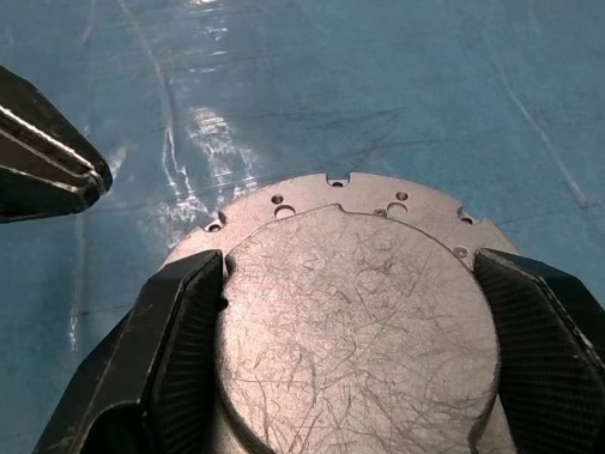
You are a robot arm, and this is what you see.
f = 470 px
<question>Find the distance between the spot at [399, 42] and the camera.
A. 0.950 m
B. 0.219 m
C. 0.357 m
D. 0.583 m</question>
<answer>B</answer>
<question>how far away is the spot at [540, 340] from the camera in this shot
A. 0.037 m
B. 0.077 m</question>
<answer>B</answer>
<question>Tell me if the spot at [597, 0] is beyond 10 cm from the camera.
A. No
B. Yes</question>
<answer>B</answer>
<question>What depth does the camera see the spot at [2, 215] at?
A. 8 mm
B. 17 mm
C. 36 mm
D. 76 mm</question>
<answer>D</answer>
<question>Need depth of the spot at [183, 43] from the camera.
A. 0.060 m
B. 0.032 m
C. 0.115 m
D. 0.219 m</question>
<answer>D</answer>
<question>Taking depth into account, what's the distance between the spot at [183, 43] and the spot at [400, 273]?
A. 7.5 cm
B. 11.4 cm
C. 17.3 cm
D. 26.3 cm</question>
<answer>C</answer>
